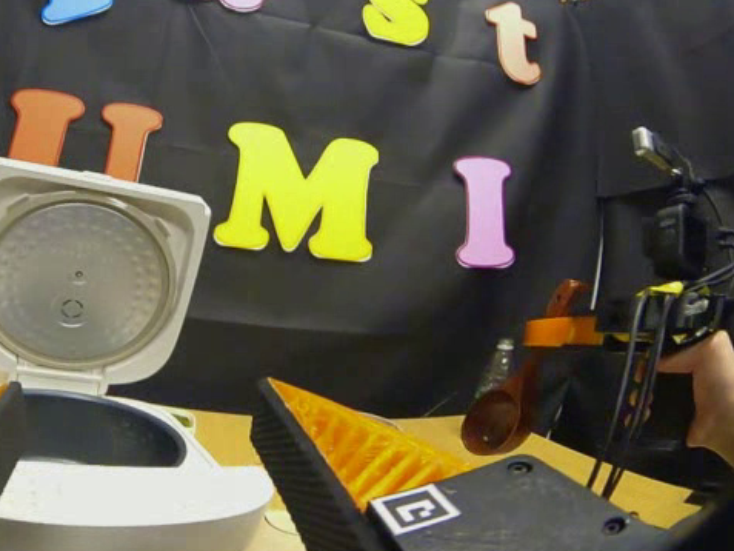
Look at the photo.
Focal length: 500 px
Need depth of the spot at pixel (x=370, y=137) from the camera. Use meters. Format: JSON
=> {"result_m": 1.011}
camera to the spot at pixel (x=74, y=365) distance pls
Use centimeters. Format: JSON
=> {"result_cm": 41.2}
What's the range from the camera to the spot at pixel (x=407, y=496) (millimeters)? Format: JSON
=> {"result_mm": 92}
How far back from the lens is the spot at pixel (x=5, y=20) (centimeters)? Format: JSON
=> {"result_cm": 65.7}
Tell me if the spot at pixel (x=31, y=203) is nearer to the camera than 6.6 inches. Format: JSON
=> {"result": false}
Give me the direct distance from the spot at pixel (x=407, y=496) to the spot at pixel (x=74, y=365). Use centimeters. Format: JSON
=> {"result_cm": 43.3}
